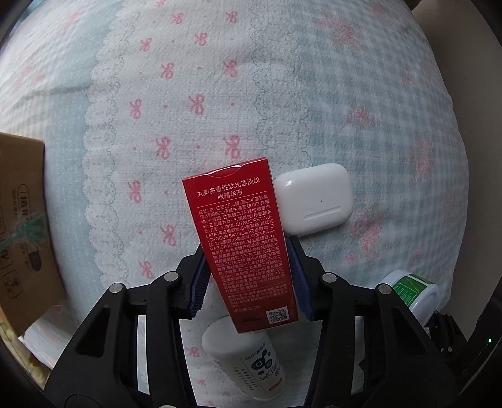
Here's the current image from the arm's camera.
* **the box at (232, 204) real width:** 4.0 centimetres
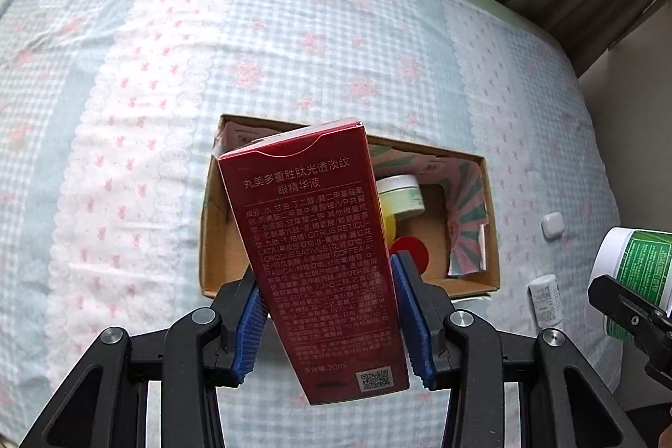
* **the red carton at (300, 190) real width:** 3.7 centimetres
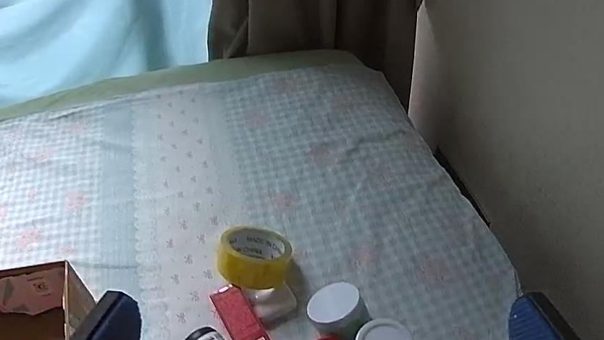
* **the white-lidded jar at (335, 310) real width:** 6.8 centimetres
